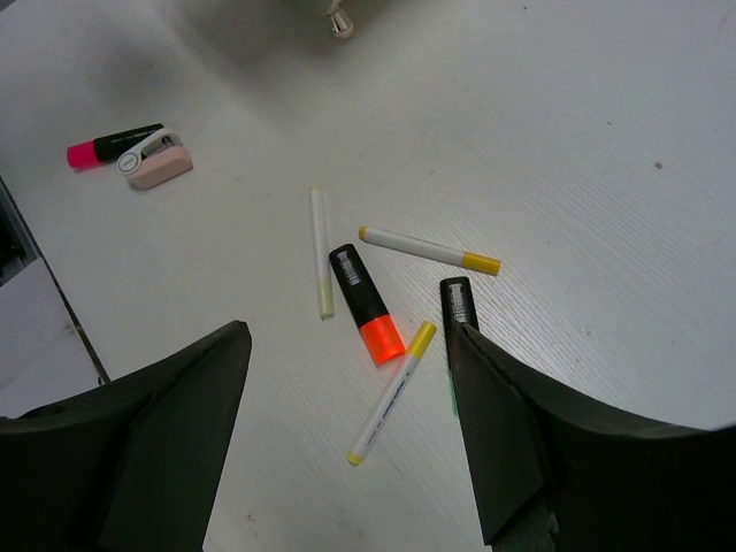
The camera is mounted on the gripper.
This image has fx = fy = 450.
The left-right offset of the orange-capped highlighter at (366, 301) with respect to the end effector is 0.4 centimetres right.
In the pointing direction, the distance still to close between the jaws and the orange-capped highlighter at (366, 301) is 13.7 centimetres.
